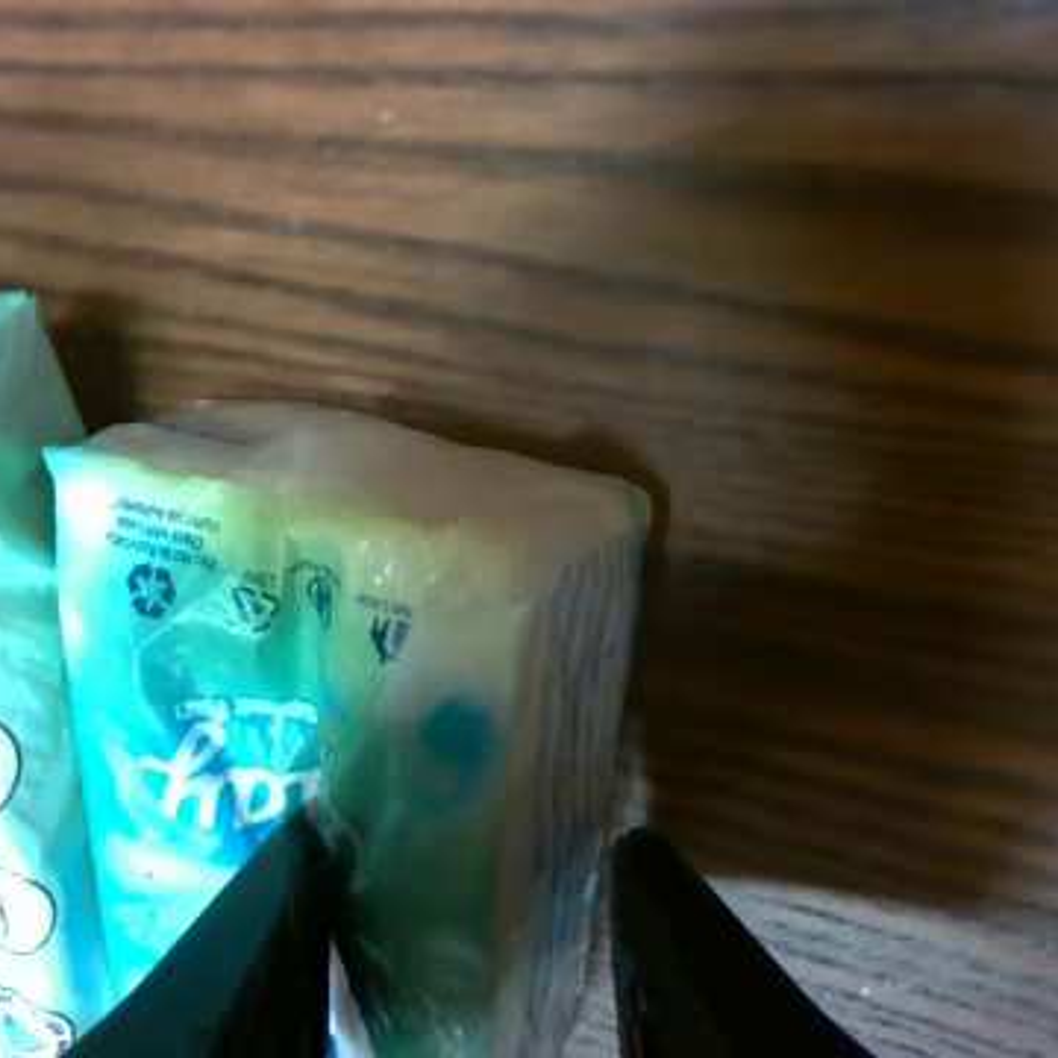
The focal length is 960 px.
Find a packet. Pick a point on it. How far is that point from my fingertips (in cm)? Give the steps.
Where the fingertips would meet: pixel (495, 873), depth ~ 9.5 cm
Packet: pixel (351, 583), depth ~ 7.6 cm
Forward = object depth - fingertip depth = 7.6 - 9.5 = -1.9 cm
Right of the fingertips ~ -1.1 cm
Down from the fingertips ~ -3.0 cm
Total distance = sqrt(forward**2 + right**2 + down**2) = sqrt((-1.9)**2 + (-1.1)**2 + (-3.0)**2) = 3.7 cm
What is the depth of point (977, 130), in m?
0.072
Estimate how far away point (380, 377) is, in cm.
9.7
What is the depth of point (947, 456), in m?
0.080
